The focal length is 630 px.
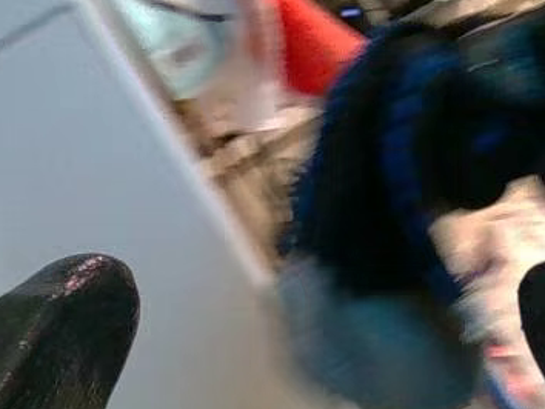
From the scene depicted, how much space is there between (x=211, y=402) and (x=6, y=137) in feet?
0.592

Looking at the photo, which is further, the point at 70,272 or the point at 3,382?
the point at 70,272

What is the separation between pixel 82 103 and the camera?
335 mm

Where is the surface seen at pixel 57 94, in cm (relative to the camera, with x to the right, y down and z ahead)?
(-11.3, -5.7, 33.3)

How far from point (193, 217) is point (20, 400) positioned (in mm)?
280

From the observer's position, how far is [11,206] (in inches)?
13.03

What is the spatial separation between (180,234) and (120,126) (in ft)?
0.217

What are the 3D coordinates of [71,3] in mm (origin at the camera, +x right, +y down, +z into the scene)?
(-105, -105, 333)

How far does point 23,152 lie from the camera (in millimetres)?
331

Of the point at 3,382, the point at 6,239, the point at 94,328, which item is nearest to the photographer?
the point at 3,382

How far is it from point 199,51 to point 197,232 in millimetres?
130

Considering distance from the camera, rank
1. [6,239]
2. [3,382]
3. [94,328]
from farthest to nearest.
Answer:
[6,239], [94,328], [3,382]

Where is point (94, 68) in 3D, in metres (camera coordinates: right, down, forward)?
(-0.094, -0.071, 0.336)

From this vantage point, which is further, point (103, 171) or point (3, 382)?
point (103, 171)

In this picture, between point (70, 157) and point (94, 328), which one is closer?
point (94, 328)

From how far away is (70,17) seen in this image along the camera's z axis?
0.333 meters

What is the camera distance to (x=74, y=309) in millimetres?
80

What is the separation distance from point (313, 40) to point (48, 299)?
0.406 m

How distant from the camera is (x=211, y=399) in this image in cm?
34.8

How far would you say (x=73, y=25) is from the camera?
0.333 metres

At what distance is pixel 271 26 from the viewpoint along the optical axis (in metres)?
0.414

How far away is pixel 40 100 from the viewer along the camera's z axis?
0.332 metres

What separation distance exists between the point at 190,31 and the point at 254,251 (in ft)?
0.497
